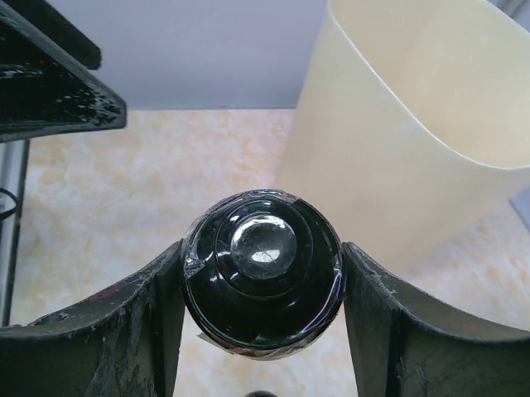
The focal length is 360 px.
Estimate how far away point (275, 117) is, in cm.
57.6
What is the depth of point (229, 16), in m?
0.49
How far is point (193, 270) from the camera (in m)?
0.12
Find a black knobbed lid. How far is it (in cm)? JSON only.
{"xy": [260, 248], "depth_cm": 11.6}
